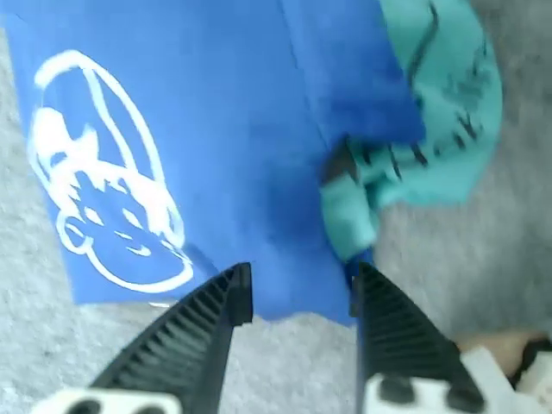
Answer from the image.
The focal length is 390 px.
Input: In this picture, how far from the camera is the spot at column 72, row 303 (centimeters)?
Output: 28.7cm
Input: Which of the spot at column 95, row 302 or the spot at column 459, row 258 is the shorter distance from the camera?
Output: The spot at column 459, row 258
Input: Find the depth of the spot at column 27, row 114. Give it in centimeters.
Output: 25.2cm
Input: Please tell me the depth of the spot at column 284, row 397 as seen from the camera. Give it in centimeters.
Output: 26.7cm
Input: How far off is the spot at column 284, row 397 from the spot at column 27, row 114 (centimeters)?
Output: 25.3cm
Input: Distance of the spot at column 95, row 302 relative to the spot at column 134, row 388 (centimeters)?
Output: 22.3cm
